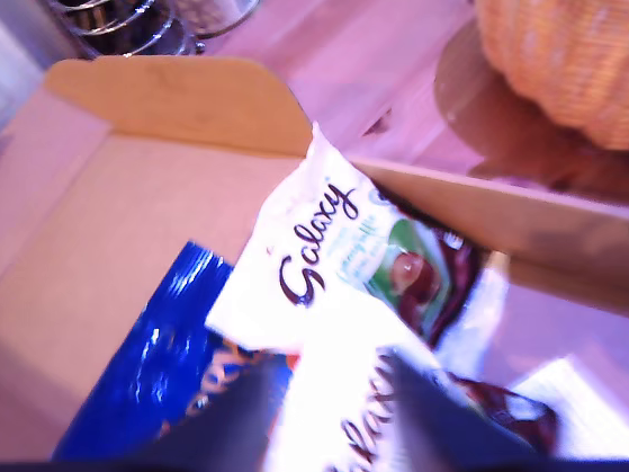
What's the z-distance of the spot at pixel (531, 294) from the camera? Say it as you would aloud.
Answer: twenty-nine centimetres
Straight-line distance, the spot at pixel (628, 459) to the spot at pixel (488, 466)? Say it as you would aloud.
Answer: twenty-two centimetres
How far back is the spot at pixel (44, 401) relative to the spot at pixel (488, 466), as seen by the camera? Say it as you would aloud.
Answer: twenty-five centimetres
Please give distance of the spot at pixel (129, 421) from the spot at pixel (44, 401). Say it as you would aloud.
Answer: thirteen centimetres
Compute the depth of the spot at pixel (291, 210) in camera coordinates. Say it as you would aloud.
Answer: twenty-six centimetres
